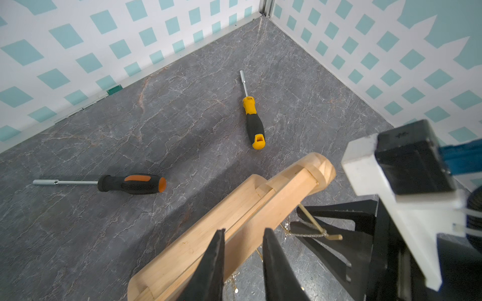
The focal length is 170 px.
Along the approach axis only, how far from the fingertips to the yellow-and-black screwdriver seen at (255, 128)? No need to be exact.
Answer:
24 centimetres
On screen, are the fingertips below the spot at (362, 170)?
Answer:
yes
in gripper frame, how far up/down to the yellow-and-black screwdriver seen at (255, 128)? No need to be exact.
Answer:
down: 3 centimetres
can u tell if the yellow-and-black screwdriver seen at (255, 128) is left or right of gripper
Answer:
right
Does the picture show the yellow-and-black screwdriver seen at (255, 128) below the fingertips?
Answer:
no
